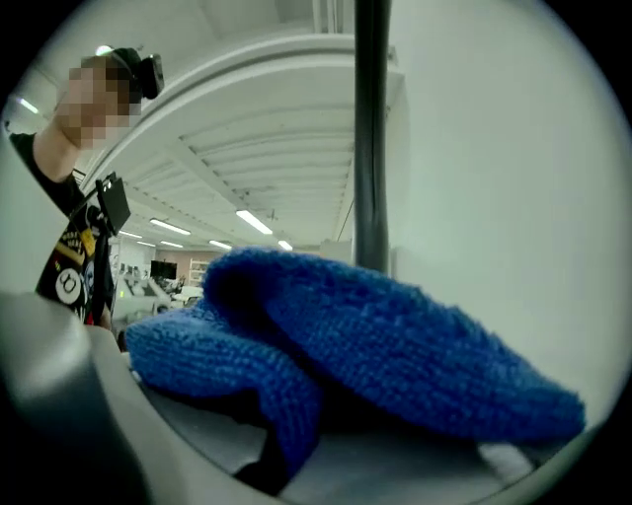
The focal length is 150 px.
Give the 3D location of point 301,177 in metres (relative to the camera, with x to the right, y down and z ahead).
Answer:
(-0.196, -0.966, 1.813)

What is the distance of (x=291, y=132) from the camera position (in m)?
1.14

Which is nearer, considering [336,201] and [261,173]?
[261,173]

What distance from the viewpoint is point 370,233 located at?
0.369 feet

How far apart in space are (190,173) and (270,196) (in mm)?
1238

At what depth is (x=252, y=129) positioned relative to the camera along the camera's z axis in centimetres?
106.6

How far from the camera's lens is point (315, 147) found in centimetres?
132.6

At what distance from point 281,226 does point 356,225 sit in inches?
147.85

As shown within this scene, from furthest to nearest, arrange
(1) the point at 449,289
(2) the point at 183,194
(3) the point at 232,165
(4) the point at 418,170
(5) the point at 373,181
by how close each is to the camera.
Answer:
(2) the point at 183,194 > (3) the point at 232,165 > (4) the point at 418,170 > (1) the point at 449,289 > (5) the point at 373,181

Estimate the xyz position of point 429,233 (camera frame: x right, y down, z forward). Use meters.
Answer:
(0.472, -0.076, 0.540)

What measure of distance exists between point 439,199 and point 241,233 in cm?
482.4

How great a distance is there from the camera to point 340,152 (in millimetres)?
1383

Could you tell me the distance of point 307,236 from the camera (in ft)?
14.83

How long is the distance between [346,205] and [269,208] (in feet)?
4.74

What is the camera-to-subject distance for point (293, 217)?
3156 millimetres

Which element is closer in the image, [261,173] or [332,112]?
[332,112]

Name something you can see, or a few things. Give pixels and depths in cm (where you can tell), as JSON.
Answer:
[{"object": "cloth", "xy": [395, 346]}, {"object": "pole", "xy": [372, 149], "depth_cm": 11.5}]

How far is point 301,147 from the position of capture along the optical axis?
132.2 centimetres
